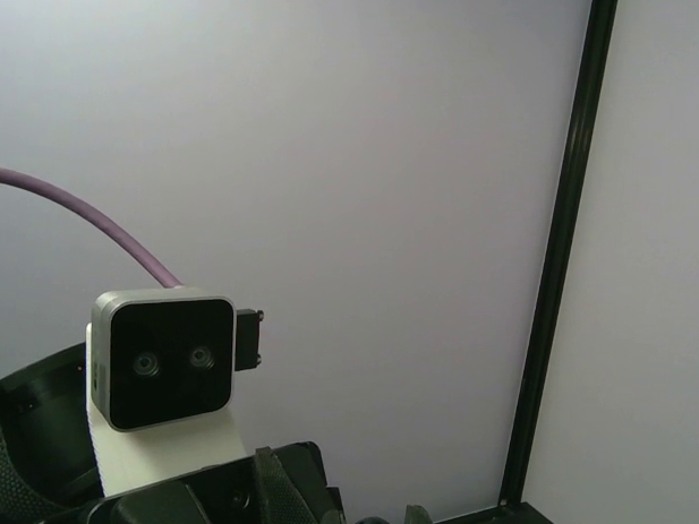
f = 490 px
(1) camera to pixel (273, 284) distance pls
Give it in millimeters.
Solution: Approx. 651 mm
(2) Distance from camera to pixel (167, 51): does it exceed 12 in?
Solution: Yes
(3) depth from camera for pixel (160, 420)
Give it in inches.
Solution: Approx. 6.6 in
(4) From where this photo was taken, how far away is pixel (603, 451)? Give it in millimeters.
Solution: Approx. 757 mm
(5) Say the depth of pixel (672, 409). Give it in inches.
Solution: Approx. 26.2 in
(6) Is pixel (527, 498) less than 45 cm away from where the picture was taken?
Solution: No
